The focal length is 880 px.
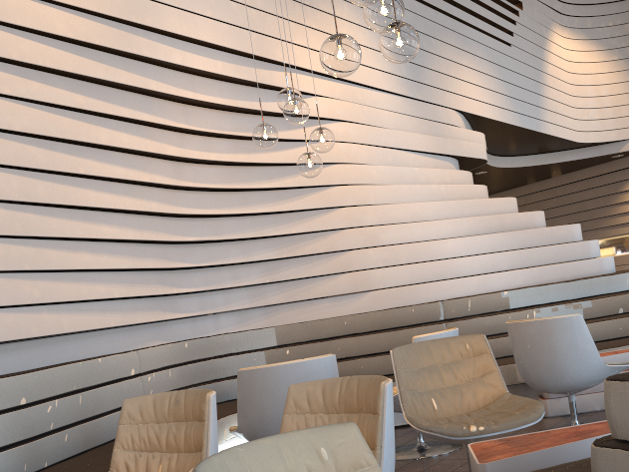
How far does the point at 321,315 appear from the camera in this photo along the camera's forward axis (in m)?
7.25

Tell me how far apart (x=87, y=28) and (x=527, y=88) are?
7.74m

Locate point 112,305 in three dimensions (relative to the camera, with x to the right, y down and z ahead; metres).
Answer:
(-1.30, 0.45, 5.70)

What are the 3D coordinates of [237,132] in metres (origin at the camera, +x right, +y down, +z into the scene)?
(-0.56, -0.75, 6.57)

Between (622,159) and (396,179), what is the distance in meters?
8.23

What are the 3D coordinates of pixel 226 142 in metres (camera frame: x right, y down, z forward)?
(-0.64, -0.68, 6.58)

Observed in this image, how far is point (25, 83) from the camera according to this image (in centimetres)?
485

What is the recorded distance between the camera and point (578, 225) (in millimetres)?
8477

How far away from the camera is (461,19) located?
10.1m

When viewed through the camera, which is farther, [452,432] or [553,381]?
[553,381]

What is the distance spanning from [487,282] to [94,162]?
3747 millimetres

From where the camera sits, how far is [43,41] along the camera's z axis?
16.3ft

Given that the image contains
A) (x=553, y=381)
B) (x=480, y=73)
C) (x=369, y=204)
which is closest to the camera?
(x=553, y=381)

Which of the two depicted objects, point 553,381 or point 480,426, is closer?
point 480,426

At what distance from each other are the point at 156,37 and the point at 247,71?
94cm

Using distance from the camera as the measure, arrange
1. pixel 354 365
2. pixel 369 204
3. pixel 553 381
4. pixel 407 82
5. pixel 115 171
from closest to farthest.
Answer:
pixel 553 381
pixel 115 171
pixel 354 365
pixel 369 204
pixel 407 82

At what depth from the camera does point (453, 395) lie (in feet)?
14.8

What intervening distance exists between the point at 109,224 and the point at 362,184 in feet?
8.56

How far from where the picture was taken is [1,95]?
4734mm

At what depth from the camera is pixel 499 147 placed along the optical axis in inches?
504

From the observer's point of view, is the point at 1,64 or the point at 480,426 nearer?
the point at 480,426

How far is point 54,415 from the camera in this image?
4.88m

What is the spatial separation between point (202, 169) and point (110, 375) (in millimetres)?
1681
